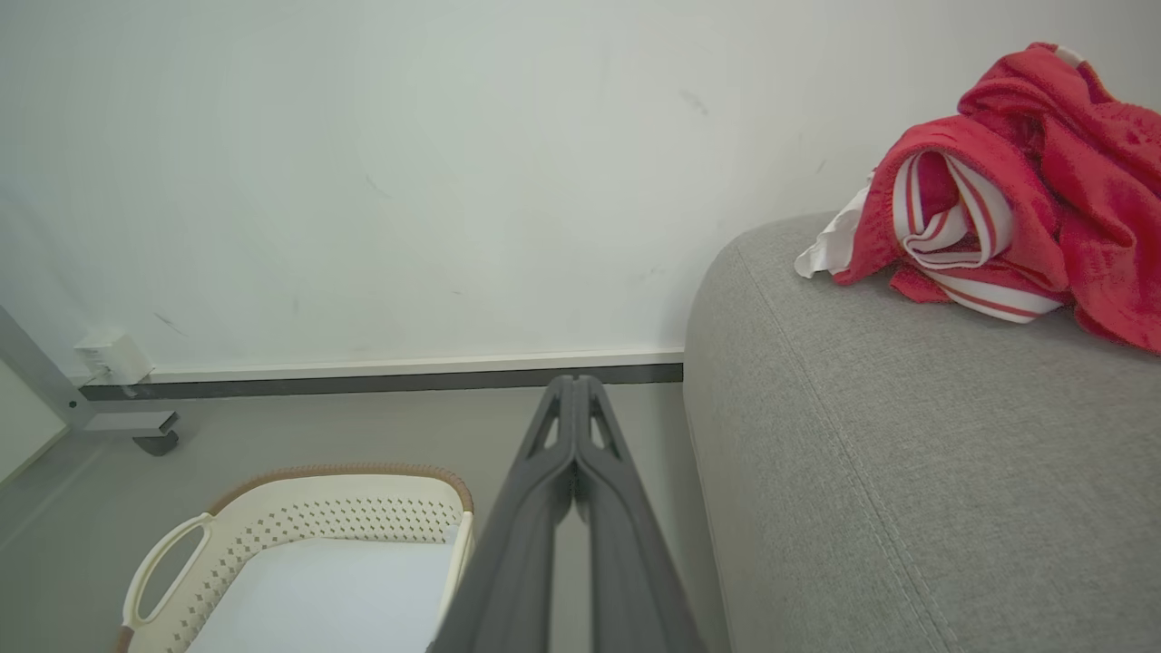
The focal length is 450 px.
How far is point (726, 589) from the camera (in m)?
0.36
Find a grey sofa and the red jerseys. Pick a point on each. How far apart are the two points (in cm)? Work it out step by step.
Grey sofa: at (907, 436), depth ≈ 22.7 cm
Red jerseys: at (989, 190), depth ≈ 23.3 cm
Gap across the image ≈ 14.4 cm
Depth gap = 23.3 − 22.7 = 0.6 cm
Total distance = √(gap across the image² + depth gap²) = √(14.4² + 0.6²) = 14.4 cm
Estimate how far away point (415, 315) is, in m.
0.72
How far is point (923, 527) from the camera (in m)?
0.20
